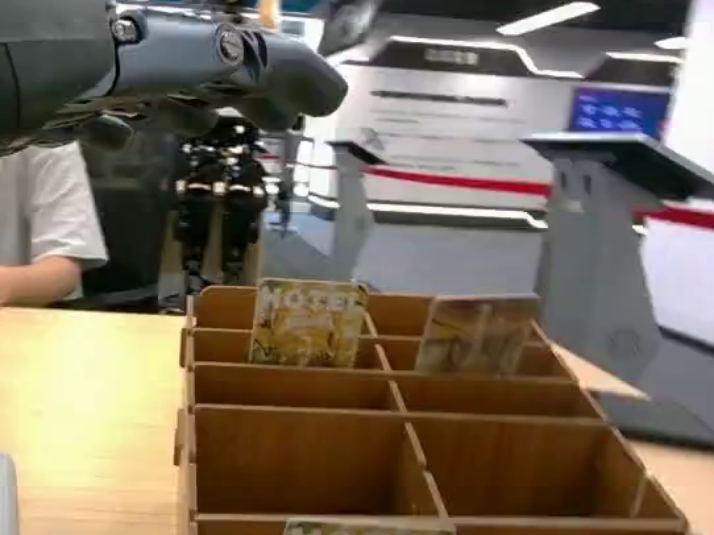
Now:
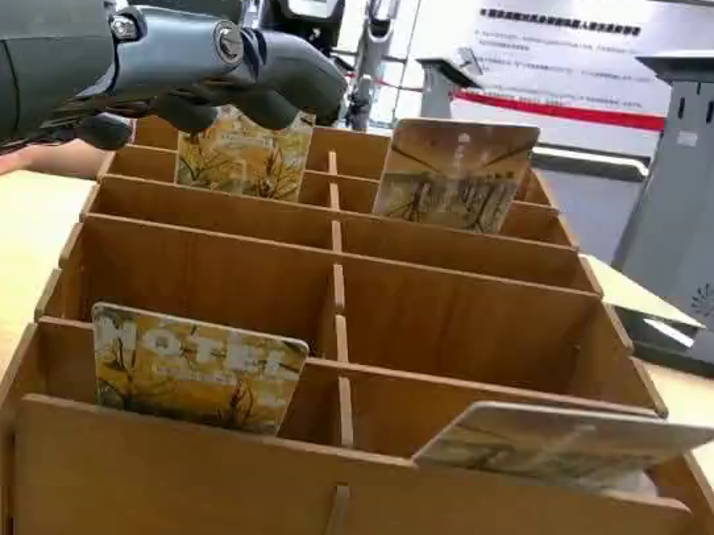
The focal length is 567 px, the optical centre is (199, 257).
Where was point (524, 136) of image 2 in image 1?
[527, 303]
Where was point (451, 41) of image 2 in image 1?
[352, 121]
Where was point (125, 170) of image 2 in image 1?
[204, 352]
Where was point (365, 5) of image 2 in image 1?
hidden
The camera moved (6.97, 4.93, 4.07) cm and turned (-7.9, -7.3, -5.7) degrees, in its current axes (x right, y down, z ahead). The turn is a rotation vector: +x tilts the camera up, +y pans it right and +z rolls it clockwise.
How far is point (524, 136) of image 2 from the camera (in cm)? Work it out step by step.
Match in image 1: (527, 303)
Lens distortion: small
With the camera's turn undone = (527, 303) rotated by (7.9, 7.3, 5.7) degrees = (626, 264)
Disparity in y = 264 - 136 = 128 px
Pixels from centre = 264 - 257 = 7 px
Depth = (focal length * move down - pixels from centre * move ahead) / disparity = (567 * 4.93 - 7 * 4.07) / 128 = (2795.31 - 28.49) / 128 = 2766.82 / 128 = 21.6 cm
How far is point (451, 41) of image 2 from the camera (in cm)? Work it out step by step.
Match in image 1: (352, 121)
Lens distortion: small
With the camera's turn undone = (352, 121) rotated by (7.9, 7.3, 5.7) degrees = (460, 48)
Disparity in x = 460 - 451 = 9 px, too small to triangulate
Estimated depth ~ 487.3 cm
